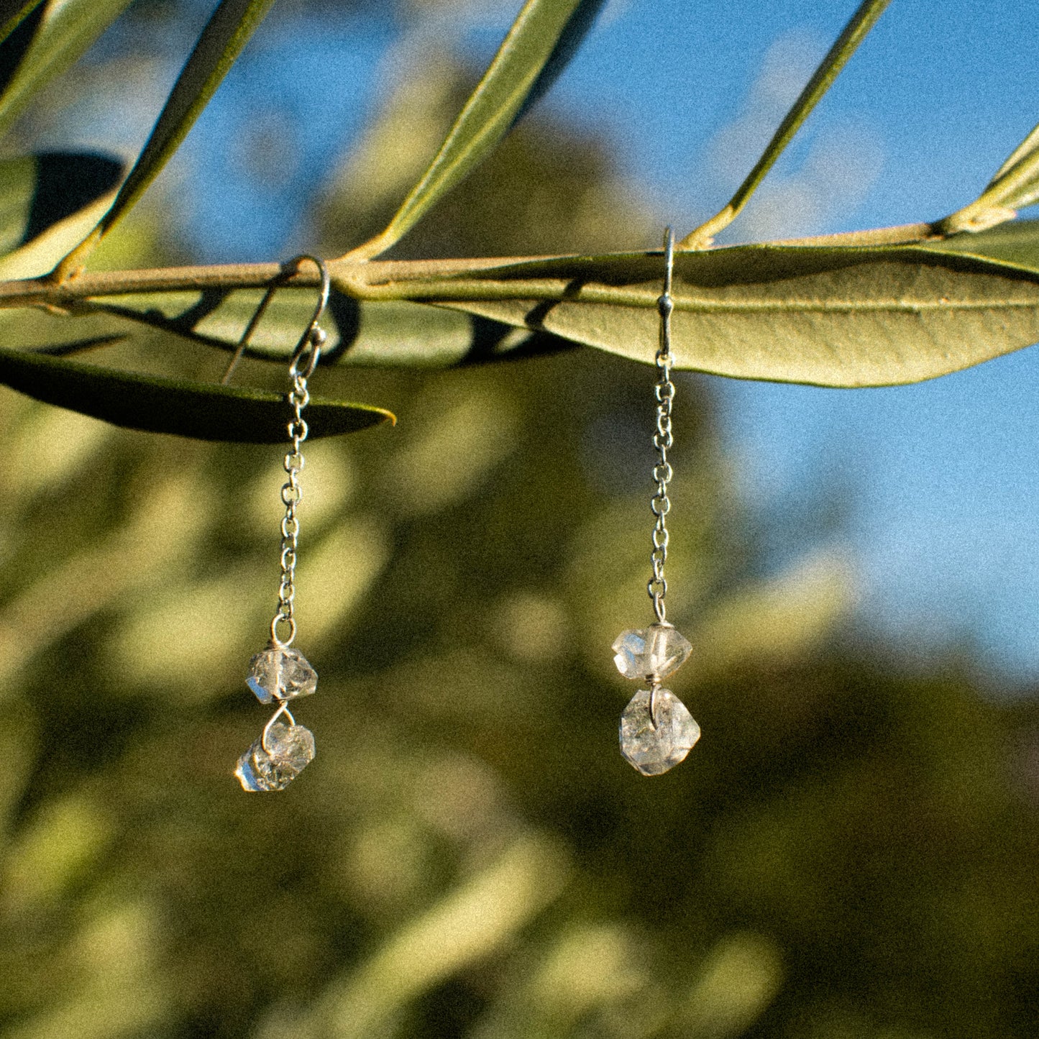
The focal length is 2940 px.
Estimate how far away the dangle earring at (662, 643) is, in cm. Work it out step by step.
Opposite edges: (665, 240), (693, 747)
Actual size ≈ 5.4 cm
Apparent size = √((693 − 665)² + (747 − 240)²) = 508 px
Depth = focal length × actual size / apparent size = 2940 × 5.4 / 508 = 31.3 cm
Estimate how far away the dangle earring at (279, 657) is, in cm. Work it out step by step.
Opposite edges: (282, 271), (265, 790)
Actual size ≈ 5.5 cm
Apparent size = √((282 − 265)² + (790 − 271)²) = 519 px
Depth = focal length × actual size / apparent size = 2940 × 5.5 / 519 = 31.2 cm
